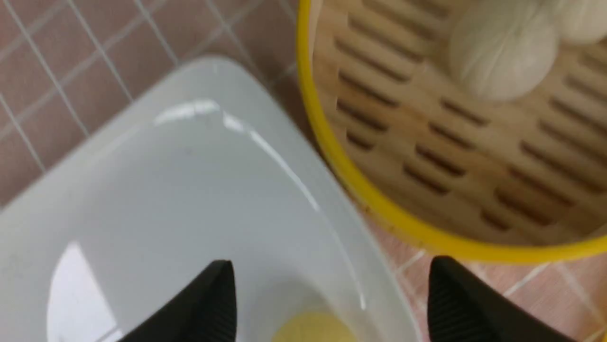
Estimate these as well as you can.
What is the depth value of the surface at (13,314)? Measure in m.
I'd estimate 0.290 m.
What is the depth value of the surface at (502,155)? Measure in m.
I'd estimate 0.246 m.
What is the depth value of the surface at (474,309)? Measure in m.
I'd estimate 0.088 m.
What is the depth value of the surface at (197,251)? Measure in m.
I'd estimate 0.285 m.
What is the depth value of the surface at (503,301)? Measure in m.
I'd estimate 0.090 m.
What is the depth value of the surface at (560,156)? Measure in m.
I'd estimate 0.243 m.
